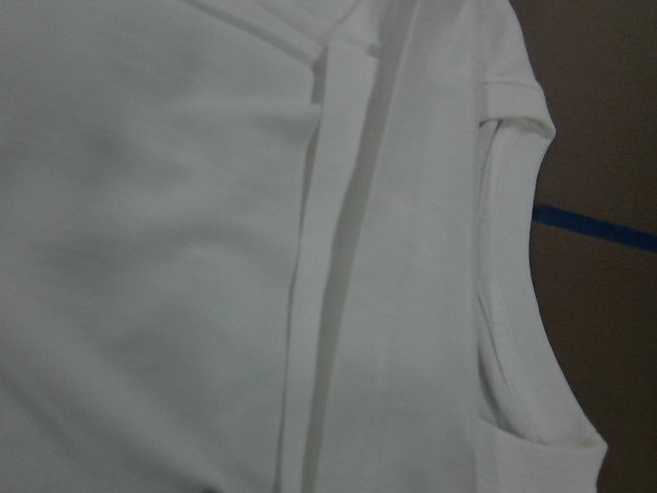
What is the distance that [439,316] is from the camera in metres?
0.185

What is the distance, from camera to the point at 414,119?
211 mm

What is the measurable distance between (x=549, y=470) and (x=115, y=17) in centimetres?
23.5

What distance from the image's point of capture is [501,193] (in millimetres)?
217

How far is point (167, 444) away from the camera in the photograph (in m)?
0.144

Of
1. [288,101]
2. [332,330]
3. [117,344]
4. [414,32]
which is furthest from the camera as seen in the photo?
[414,32]

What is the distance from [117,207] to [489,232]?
149 mm

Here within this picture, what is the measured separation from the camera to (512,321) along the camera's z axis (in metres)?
0.195

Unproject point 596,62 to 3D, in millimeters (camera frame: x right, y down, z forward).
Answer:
(154, -105, 272)

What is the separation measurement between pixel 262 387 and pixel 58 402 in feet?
0.197

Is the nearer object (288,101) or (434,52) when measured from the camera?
(288,101)

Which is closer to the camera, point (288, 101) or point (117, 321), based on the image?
point (117, 321)

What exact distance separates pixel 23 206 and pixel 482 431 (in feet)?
0.577

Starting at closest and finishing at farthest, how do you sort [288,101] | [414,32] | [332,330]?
1. [332,330]
2. [288,101]
3. [414,32]

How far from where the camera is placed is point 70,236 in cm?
15.0

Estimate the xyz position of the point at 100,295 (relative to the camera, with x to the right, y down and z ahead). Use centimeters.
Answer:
(-7.2, 1.6, 14.8)

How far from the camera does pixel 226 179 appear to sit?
0.174 meters

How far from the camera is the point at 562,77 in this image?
0.851 feet

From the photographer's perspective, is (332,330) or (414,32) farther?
(414,32)

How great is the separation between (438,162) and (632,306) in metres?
0.118

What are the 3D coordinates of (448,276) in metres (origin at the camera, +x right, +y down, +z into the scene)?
(0.048, 0.013, 0.191)

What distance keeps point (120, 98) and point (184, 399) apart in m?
0.106

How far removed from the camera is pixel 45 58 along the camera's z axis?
0.535ft
